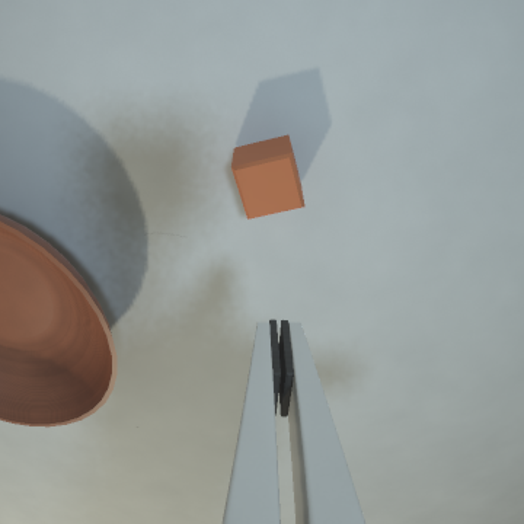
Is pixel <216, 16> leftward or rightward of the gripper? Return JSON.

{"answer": "left"}

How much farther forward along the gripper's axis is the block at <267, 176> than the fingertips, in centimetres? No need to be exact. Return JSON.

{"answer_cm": 10}

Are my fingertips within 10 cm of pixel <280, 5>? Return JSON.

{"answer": false}

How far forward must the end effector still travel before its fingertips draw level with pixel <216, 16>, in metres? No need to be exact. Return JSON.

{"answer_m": 0.13}

